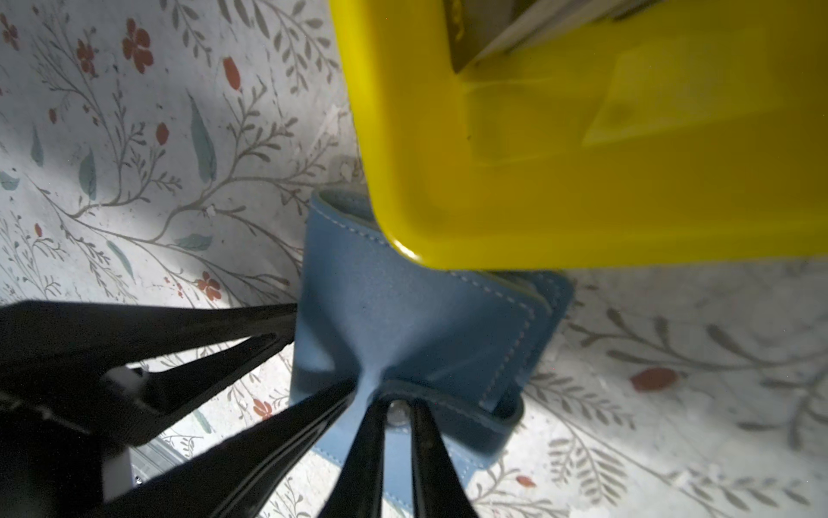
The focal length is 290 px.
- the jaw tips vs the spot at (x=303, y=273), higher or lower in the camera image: lower
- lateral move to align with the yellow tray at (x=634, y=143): right 5.0 cm
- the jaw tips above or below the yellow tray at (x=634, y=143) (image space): below
